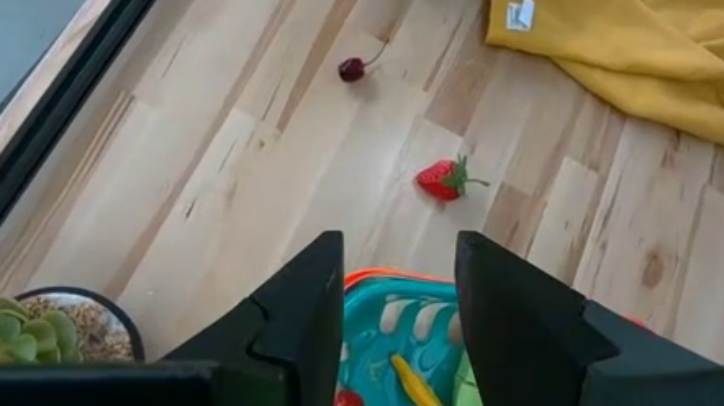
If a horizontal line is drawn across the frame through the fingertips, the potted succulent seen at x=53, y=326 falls below it.
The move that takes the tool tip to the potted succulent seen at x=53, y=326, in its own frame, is 181 mm left, 128 mm down and 147 mm forward.
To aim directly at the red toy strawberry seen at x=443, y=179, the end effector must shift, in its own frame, down.
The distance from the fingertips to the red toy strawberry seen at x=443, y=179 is 300 mm.
